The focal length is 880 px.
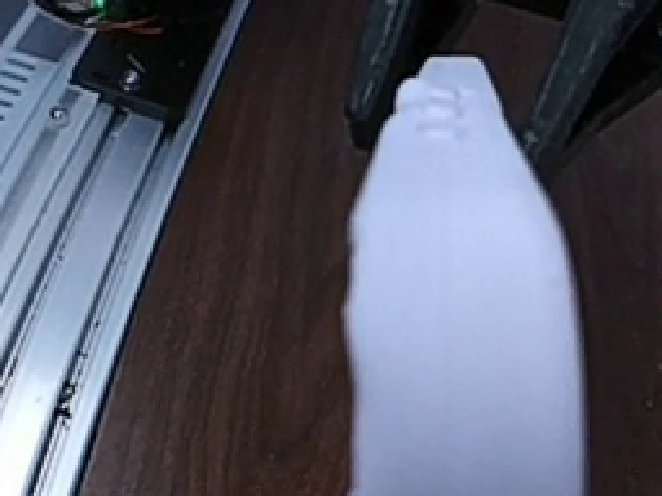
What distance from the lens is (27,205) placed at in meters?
0.42

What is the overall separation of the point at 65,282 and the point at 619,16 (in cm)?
30.7

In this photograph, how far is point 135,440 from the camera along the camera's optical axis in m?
0.36

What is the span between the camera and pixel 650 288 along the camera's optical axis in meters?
0.50

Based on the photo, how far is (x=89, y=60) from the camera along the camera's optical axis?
0.48 m

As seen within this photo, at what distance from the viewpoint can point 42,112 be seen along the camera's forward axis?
0.46m

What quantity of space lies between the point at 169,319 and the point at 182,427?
5.6 centimetres

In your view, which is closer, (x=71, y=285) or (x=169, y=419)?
(x=169, y=419)

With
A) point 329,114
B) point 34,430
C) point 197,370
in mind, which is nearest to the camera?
point 34,430

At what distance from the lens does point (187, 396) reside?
38.5 centimetres

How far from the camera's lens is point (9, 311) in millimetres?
383

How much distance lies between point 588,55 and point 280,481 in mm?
260

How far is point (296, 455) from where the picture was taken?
0.38 m

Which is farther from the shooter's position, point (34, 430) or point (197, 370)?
point (197, 370)

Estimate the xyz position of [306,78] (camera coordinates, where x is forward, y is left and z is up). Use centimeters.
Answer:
(54.2, 1.6, 10.5)

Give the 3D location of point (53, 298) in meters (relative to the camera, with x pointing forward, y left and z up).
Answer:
(0.395, 0.129, -0.025)

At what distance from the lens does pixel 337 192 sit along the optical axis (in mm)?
487

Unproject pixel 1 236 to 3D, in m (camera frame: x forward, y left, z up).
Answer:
(0.404, 0.159, 0.002)

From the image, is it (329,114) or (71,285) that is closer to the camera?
(71,285)

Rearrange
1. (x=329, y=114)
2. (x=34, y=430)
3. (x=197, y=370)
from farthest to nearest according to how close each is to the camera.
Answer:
(x=329, y=114) > (x=197, y=370) > (x=34, y=430)

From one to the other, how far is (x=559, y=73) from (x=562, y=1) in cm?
6.7

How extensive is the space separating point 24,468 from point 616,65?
27.6 centimetres

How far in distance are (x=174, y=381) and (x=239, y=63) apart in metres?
0.23
